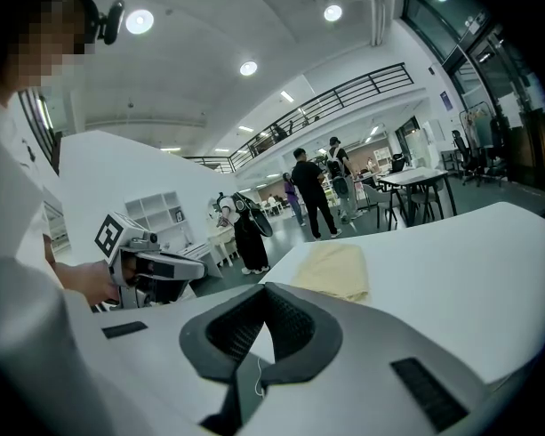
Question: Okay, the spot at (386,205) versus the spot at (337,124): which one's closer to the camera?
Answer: I'd say the spot at (386,205).

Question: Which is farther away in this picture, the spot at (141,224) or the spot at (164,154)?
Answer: I think the spot at (164,154).

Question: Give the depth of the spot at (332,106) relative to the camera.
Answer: Approximately 3.45 m.

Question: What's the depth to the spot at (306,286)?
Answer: Looks like 0.42 m.

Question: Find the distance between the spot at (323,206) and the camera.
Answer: 2.31 m from the camera.

